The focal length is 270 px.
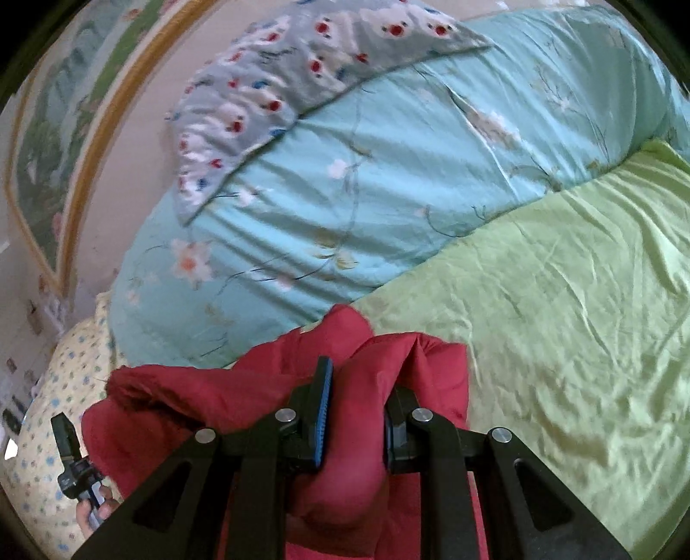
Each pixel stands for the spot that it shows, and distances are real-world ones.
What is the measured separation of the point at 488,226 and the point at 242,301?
0.422 meters

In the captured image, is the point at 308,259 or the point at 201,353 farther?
the point at 201,353

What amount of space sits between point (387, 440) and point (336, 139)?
378 mm

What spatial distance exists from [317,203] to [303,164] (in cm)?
6.3

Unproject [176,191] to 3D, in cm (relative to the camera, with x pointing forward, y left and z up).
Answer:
(36.0, 29.7, 17.6)

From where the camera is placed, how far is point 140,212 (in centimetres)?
57.3

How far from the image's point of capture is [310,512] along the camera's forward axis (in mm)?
63

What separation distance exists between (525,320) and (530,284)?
5.1cm

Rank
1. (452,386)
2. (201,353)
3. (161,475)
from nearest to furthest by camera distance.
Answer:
(161,475)
(452,386)
(201,353)

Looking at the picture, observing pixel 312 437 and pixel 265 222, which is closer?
pixel 312 437

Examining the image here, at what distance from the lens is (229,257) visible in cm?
40.2

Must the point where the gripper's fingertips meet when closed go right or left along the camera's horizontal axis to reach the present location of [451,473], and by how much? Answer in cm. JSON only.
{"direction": "right", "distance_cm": 2.4}

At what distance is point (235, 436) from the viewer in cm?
7.2

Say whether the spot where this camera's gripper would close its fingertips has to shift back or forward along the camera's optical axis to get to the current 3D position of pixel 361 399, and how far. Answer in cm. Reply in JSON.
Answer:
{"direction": "back", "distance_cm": 4.1}

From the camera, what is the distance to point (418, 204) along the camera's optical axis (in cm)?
34.8

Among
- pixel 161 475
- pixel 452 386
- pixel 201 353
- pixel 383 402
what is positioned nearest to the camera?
pixel 161 475

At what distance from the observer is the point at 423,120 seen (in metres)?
0.308

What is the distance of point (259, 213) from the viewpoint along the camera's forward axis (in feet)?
1.227

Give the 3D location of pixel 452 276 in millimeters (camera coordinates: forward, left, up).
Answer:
(342, -140, 23)

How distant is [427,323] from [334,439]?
277mm

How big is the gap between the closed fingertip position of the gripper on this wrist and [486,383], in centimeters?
18.3

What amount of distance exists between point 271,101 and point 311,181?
0.145 meters

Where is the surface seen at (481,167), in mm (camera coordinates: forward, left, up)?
(315, -189, 182)

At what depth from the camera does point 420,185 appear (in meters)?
0.340

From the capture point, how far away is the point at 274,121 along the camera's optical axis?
0.327m

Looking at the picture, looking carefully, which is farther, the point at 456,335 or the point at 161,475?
the point at 456,335

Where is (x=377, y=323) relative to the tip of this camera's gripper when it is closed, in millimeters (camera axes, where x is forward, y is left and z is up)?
(256, -39, -7)
